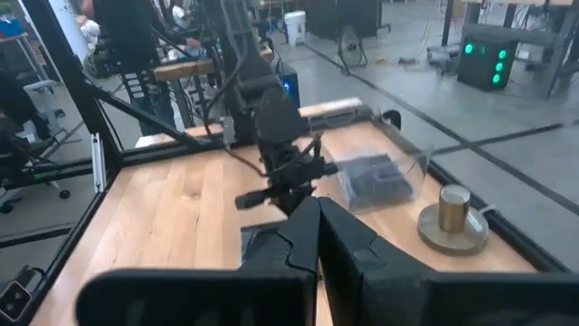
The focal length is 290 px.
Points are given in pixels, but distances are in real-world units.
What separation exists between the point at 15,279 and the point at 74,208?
2.002 m

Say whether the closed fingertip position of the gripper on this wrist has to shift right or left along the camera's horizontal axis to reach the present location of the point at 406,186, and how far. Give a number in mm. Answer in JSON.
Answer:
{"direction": "right", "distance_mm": 203}

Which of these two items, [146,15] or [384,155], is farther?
[146,15]

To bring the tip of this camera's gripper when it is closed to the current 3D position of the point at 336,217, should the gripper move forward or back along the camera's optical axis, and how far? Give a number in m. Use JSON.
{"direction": "back", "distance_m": 0.027}

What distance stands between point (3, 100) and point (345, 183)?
2.362 m

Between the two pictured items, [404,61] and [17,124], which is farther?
[404,61]

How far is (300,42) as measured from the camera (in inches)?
224.69

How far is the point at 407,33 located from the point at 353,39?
1433 millimetres

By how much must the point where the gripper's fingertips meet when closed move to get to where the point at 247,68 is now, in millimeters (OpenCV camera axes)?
(-79, -171, 373)

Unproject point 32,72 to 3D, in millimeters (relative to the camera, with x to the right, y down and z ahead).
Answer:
(-3278, -1119, 3684)

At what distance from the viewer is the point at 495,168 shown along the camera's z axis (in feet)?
6.677

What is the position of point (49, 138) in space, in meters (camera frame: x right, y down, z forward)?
(-1.767, -0.166, 2.127)

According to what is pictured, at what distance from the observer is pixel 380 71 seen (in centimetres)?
419.5

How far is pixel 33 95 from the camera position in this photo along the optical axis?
2.144m

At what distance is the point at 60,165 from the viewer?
786 millimetres

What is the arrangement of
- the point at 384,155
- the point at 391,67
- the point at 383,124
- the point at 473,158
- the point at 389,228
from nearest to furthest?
the point at 389,228
the point at 384,155
the point at 383,124
the point at 473,158
the point at 391,67

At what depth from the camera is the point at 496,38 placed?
10.130ft

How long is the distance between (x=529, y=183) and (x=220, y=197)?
2.103 meters

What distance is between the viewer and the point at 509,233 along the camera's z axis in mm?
437

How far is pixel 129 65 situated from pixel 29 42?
3.115 metres

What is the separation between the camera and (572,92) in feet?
9.523

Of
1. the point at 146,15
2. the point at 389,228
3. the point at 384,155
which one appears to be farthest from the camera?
the point at 146,15

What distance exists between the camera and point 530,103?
111.13 inches

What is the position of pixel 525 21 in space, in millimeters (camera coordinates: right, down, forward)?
(2569, -1513, 3136)

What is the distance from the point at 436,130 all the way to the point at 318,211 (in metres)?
2.818

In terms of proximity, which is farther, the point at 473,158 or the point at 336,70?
the point at 336,70

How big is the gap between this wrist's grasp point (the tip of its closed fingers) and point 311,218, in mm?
29
